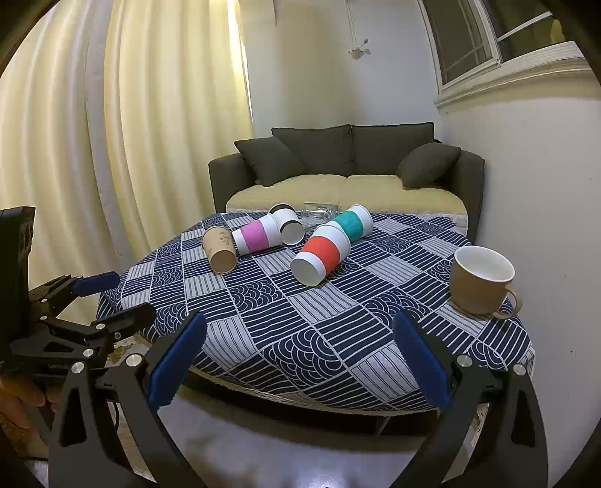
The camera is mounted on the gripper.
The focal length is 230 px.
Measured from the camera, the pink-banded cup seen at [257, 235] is 0.46 m away.
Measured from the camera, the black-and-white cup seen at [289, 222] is 0.48 m away.
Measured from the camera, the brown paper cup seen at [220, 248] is 0.40 m away.
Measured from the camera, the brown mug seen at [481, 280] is 0.21 m away.
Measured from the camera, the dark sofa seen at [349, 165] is 1.36 m away.
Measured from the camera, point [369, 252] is 0.44 m away.
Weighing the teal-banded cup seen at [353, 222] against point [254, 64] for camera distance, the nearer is the teal-banded cup seen at [353, 222].
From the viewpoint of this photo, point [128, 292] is 0.37 m away.
